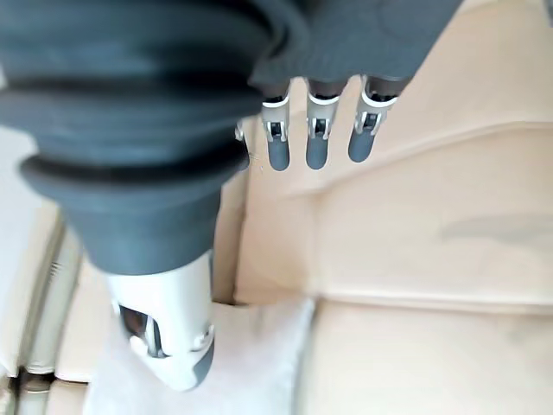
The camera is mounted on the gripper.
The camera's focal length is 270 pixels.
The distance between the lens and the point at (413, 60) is 71 millimetres.
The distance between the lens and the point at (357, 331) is 377 millimetres.
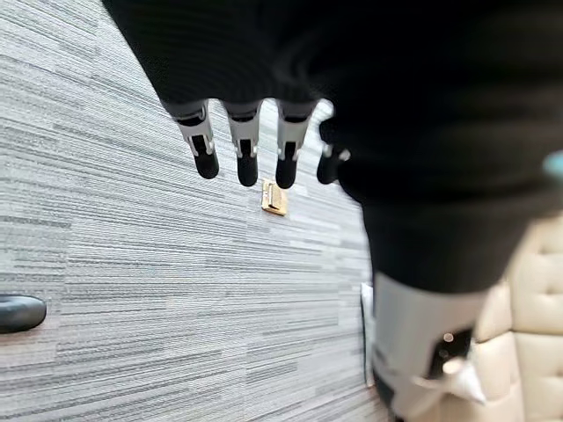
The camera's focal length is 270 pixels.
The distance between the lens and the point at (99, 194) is 628 millimetres.
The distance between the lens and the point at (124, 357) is 620 millimetres.
